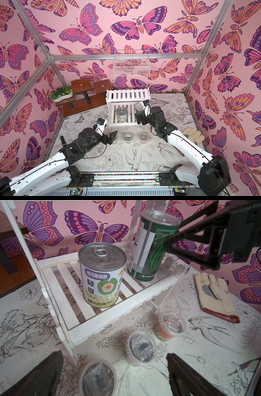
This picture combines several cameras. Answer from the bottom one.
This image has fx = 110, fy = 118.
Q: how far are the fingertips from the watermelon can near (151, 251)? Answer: Right now, the watermelon can near (151, 251) is 0.19 metres from the gripper tips.
